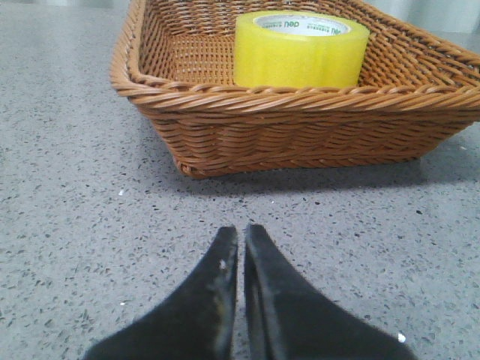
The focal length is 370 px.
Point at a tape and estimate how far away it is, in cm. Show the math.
Position in the image: (295, 49)
Edge pixels: (235, 48), (365, 50)
Apparent span = √((365 - 235)² + (50 - 48)²) = 130 px
Real span ≈ 10.6 cm
Distance from the camera = focal length · real span / apparent span = 370 · 10.6 / 130 = 30.2 cm
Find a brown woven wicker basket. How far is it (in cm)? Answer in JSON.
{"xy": [415, 97], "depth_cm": 19.1}
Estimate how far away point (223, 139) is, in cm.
20.4
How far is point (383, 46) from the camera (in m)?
0.340
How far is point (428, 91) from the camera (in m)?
0.198
